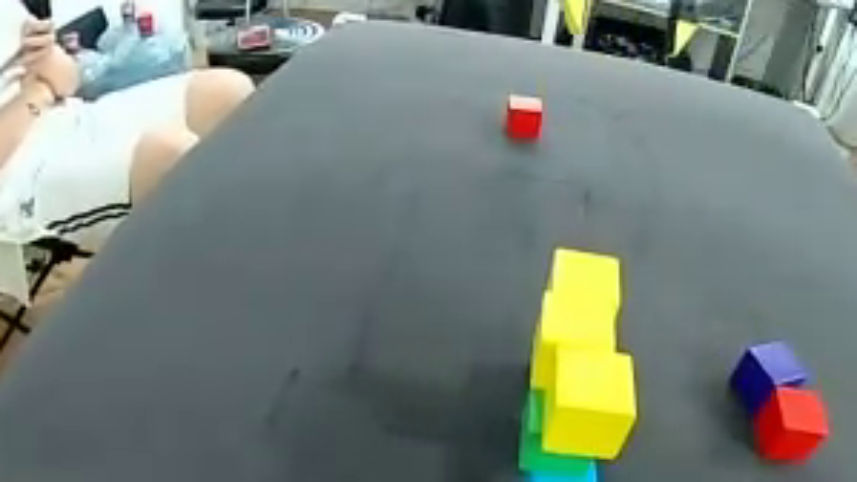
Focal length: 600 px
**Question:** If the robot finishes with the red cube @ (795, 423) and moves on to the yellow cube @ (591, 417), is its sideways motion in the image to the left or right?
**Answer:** Left

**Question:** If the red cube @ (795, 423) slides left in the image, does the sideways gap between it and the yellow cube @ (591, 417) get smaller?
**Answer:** Yes

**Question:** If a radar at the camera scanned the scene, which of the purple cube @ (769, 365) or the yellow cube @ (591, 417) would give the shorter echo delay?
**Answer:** The yellow cube

